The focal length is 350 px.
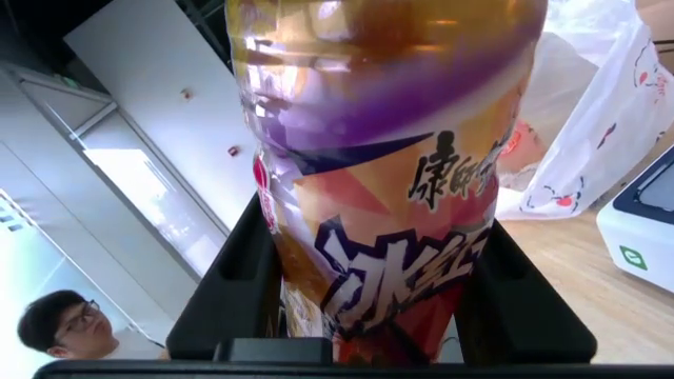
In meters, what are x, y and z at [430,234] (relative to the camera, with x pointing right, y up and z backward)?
(0.020, -0.009, -0.071)

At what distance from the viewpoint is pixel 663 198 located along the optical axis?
9.11 inches

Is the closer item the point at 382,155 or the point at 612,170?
the point at 382,155

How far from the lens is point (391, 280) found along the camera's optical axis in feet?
0.245

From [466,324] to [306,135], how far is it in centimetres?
6.5

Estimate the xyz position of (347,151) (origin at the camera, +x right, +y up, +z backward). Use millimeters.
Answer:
(2, 7, -61)

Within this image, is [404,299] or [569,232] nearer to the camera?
[404,299]

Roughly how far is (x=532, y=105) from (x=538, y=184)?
0.778 feet

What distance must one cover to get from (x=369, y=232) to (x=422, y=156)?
0.72 inches

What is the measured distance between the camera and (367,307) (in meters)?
0.079

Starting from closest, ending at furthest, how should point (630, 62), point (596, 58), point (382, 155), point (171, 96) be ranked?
point (382, 155) < point (630, 62) < point (596, 58) < point (171, 96)

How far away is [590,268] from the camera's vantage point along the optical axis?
0.301 metres

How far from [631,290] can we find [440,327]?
267mm

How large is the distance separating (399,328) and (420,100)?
55mm

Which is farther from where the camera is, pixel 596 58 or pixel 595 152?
pixel 596 58

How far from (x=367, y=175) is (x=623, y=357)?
0.280 m

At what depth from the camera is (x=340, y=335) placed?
8.5cm

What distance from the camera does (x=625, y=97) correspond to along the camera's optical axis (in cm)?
31.6

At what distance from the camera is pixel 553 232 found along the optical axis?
0.368 meters

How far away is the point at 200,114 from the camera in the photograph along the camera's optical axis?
3.424 m

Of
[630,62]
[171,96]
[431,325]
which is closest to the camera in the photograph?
[431,325]

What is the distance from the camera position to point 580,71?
1.628 feet

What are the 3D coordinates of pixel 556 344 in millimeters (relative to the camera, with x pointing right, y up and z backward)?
(43, -30, -65)
